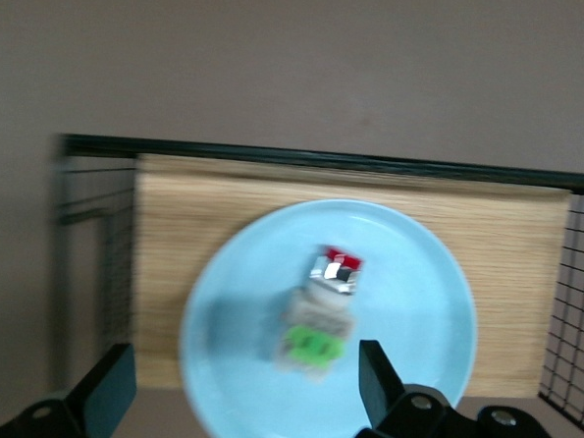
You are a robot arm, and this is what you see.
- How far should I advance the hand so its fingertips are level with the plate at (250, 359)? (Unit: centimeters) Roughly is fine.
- 9 centimeters forward.
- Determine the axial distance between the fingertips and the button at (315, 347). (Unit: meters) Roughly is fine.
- The button at (315, 347) is 0.09 meters ahead.
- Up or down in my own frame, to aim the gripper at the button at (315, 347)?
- Move the gripper down.
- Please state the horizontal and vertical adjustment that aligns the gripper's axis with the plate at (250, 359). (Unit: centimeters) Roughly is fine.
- You'd move 1 centimeter left and 5 centimeters down.
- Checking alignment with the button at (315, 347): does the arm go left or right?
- Should be right.
